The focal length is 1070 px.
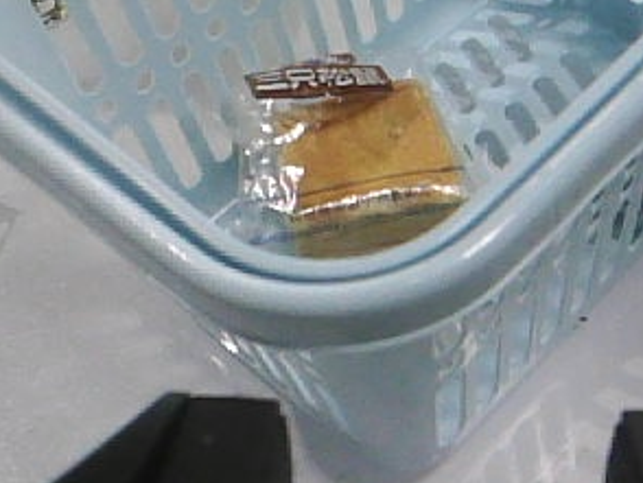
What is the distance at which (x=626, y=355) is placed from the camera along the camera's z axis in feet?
1.421

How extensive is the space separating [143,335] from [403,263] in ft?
0.813

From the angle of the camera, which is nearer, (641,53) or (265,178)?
(641,53)

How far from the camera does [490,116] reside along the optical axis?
509mm

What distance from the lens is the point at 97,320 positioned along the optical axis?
0.489 meters

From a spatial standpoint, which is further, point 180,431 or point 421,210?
point 421,210

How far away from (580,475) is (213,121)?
0.216m

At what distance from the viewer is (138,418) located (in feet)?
0.363

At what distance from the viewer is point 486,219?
0.853 feet

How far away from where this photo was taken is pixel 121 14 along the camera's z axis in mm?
422

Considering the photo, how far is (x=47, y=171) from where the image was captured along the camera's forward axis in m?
0.293

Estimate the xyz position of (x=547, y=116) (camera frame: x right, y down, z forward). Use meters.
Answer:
(0.107, -0.059, 0.502)

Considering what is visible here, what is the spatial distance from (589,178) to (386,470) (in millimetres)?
191

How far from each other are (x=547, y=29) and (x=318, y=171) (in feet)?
0.549

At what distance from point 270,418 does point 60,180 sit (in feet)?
0.630

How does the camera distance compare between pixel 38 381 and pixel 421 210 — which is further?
pixel 38 381

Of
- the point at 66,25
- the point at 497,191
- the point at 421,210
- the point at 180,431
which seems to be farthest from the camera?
the point at 421,210

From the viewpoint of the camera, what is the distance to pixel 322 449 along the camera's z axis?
43.4 centimetres

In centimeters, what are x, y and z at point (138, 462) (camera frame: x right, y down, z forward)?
(-1.6, 2.0, 10.1)

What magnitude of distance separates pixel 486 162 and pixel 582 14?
4.25 inches

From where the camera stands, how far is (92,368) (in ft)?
1.560

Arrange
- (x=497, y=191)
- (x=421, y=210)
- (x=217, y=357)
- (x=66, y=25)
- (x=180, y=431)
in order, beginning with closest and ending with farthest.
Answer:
(x=180, y=431) < (x=497, y=191) < (x=66, y=25) < (x=421, y=210) < (x=217, y=357)

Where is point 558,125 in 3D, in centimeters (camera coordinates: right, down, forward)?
(6.2, -3.1, 27.7)
